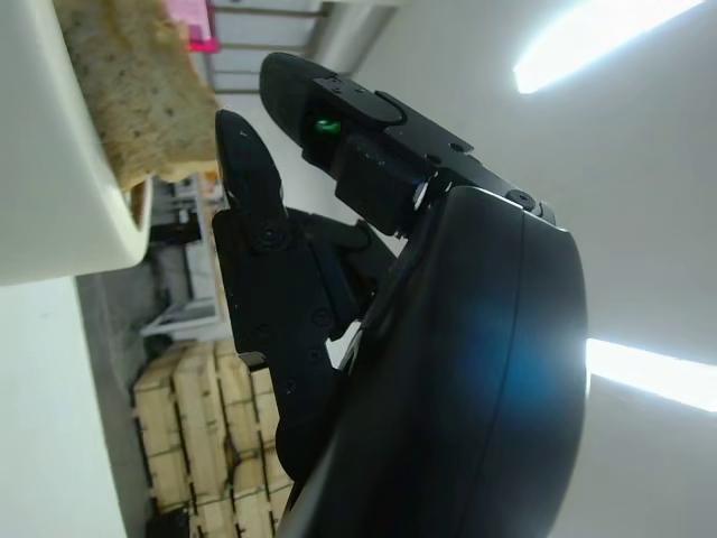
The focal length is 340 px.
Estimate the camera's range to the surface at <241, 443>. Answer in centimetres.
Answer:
280.3
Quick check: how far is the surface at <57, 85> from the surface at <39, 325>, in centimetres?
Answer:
34.9
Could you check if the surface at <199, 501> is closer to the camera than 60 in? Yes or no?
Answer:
no
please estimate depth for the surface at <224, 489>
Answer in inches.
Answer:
106.3
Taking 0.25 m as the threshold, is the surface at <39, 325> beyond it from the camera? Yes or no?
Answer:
yes
